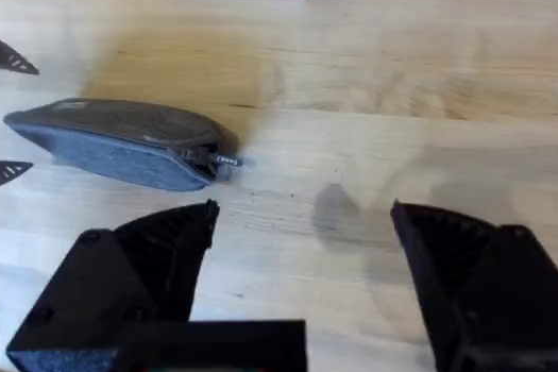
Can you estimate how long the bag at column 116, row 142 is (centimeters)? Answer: 24.3 centimeters
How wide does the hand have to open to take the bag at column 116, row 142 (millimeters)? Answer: 87 millimeters
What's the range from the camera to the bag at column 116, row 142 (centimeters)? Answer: 37.6 centimeters
